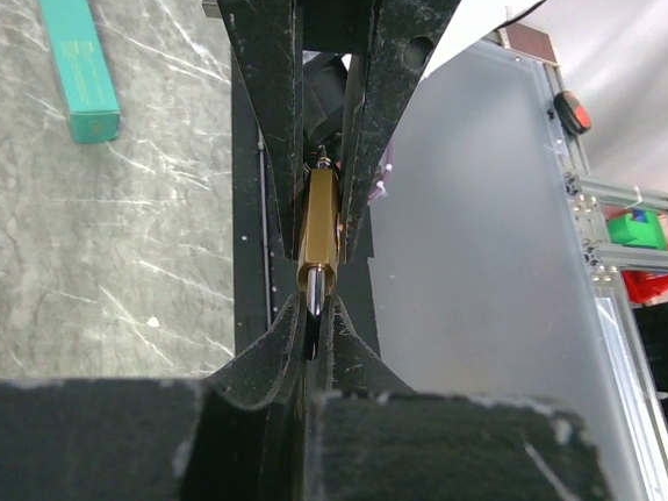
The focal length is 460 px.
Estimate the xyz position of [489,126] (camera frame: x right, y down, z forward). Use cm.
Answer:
(24.0, -19.2, 69.7)

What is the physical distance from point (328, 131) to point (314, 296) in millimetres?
304

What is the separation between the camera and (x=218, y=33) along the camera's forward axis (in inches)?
21.34

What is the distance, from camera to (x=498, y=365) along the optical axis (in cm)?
55.2

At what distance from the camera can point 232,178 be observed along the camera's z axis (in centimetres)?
49.5

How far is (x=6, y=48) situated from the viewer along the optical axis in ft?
1.410

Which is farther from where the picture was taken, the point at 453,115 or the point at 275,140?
the point at 453,115

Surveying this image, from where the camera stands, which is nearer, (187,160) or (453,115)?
(187,160)

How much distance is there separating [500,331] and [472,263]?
0.304 feet

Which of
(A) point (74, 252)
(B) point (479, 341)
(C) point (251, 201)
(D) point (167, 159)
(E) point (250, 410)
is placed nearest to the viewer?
(E) point (250, 410)

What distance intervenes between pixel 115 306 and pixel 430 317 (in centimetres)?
33.3

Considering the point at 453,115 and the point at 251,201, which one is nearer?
the point at 251,201

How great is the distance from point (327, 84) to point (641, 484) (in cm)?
64.3

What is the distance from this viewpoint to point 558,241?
0.678m

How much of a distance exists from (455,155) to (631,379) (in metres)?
0.414

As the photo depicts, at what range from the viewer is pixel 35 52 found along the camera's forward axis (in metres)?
0.440

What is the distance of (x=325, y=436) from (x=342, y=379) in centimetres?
4.9

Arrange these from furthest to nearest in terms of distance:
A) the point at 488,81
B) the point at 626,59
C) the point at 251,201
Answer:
the point at 626,59, the point at 488,81, the point at 251,201

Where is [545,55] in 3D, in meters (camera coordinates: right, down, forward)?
(0.393, -0.363, 0.834)

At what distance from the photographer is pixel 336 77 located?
15.52 inches

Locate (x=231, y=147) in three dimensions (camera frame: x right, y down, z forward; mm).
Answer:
(-112, -114, 500)

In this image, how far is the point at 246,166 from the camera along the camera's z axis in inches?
19.96

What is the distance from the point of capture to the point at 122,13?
0.495 meters
